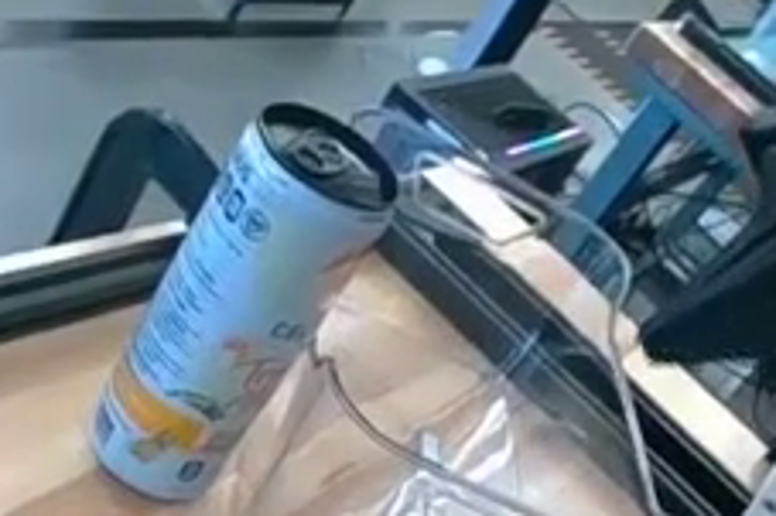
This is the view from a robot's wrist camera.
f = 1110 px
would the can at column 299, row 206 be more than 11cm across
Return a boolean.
false
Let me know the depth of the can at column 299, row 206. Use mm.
about 358mm
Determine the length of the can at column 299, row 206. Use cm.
about 15.8cm
